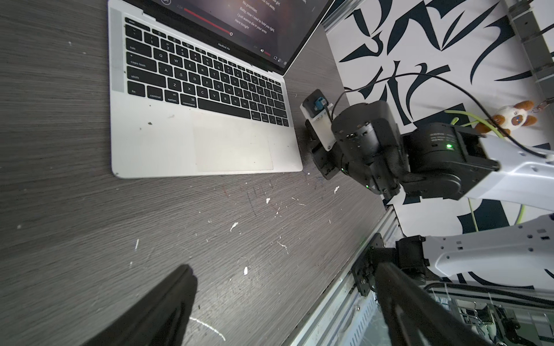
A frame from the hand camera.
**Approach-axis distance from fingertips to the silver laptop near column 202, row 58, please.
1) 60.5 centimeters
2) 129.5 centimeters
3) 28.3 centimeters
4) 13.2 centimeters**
3

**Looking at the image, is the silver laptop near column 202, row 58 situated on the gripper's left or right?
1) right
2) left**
2

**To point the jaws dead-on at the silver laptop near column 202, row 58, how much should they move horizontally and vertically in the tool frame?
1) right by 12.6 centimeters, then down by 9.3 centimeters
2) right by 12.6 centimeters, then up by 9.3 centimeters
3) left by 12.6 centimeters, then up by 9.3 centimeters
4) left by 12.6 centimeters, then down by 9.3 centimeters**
3

